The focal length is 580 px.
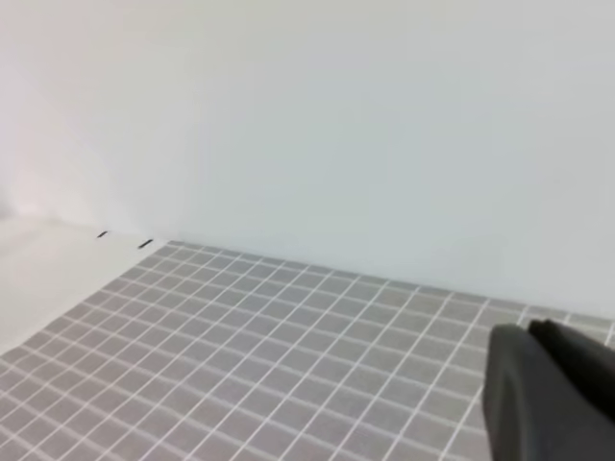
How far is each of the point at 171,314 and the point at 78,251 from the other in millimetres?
312

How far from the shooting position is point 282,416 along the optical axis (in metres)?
0.606

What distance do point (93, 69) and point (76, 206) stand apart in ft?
1.043

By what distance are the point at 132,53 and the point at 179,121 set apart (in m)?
0.107

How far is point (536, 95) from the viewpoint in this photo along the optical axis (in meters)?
0.543

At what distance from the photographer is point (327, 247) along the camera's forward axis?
80.0 centimetres

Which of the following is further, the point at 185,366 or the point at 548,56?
the point at 185,366

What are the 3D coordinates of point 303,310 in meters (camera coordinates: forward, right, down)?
(0.755, 0.008, 0.082)

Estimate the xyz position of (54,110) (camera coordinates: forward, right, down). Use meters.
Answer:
(0.964, -0.396, -0.224)

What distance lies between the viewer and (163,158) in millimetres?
886

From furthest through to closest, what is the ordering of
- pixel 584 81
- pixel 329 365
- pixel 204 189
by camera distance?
pixel 204 189 > pixel 329 365 > pixel 584 81

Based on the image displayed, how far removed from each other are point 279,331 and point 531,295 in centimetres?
29.9

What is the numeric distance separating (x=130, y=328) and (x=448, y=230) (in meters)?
0.436

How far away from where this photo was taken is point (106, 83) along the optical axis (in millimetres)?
858

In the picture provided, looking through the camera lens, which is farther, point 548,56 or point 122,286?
point 122,286

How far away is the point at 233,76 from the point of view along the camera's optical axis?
72.3 centimetres

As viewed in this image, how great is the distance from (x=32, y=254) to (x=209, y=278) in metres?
0.386

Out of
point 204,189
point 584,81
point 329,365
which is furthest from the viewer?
point 204,189

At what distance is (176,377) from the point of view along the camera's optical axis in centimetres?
69.0

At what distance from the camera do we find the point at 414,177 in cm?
66.1

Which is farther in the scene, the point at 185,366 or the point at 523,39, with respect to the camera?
the point at 185,366

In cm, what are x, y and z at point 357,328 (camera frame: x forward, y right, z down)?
(70.5, 7.4, 9.8)

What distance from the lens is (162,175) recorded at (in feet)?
2.975
